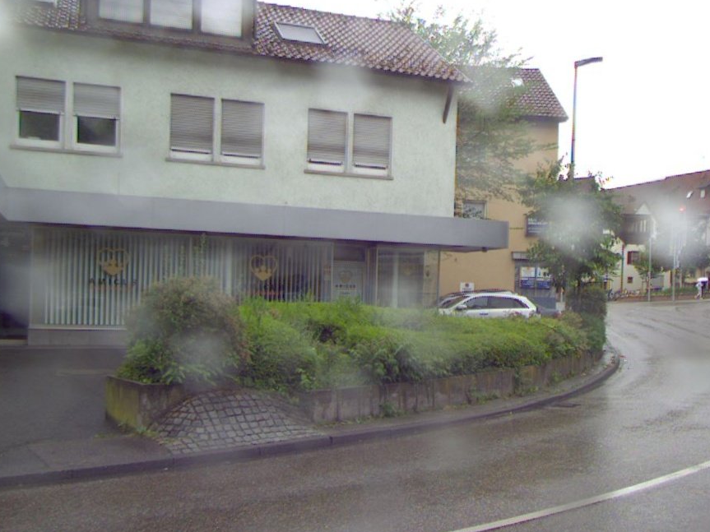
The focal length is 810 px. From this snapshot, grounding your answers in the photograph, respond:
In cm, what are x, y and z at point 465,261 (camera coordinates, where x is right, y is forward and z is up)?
(467, 3412, 17)

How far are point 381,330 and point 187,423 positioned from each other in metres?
3.72

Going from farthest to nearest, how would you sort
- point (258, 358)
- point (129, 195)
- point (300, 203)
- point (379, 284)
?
point (379, 284)
point (300, 203)
point (129, 195)
point (258, 358)

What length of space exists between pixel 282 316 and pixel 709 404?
21.3ft

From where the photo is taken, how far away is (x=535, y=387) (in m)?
14.0

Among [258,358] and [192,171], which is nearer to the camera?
[258,358]

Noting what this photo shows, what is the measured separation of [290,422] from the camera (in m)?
9.60

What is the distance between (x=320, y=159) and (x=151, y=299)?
10961 mm

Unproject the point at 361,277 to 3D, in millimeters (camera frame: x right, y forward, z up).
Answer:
(174, 21056, -288)

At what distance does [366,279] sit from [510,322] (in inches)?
250

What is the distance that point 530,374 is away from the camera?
14423mm

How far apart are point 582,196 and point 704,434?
1004cm

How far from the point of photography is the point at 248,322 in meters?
10.6

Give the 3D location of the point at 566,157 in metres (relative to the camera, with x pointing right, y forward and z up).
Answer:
(5.22, 19.94, 2.55)

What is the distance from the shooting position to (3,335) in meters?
17.9

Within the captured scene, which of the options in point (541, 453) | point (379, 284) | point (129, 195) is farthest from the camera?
point (379, 284)

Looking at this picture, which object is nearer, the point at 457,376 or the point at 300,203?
the point at 457,376

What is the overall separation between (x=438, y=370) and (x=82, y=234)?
32.3ft

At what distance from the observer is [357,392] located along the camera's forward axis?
10711 mm

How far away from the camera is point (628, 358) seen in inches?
793

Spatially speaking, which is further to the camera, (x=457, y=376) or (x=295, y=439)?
(x=457, y=376)

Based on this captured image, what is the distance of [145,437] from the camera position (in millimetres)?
8855

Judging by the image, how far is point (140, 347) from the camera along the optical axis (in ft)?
31.3
